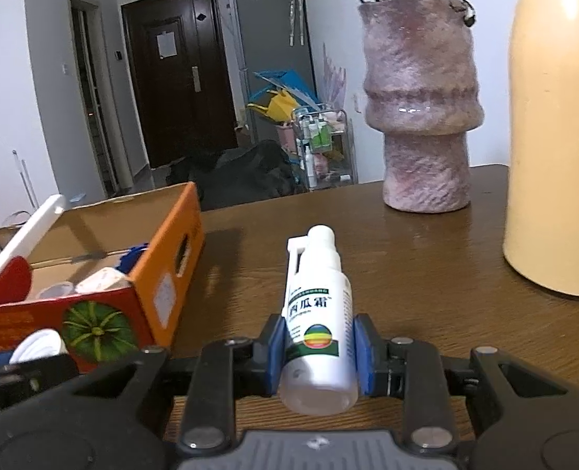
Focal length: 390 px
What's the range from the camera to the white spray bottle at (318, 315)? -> 13.4 cm
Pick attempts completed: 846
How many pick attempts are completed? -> 846 pick attempts have been completed.
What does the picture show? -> A black gripper is around a small white bottle on a dark wooden table, with an open box, a rough pinkish vase and a dark door also in view.
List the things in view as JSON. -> ["white bottle", "black gripper", "open cardboard box", "rough pinkish vase", "cream-colored rounded object", "wooden table", "wire basket", "dark door"]
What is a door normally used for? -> A door is used to open or close off the way into a room or building.
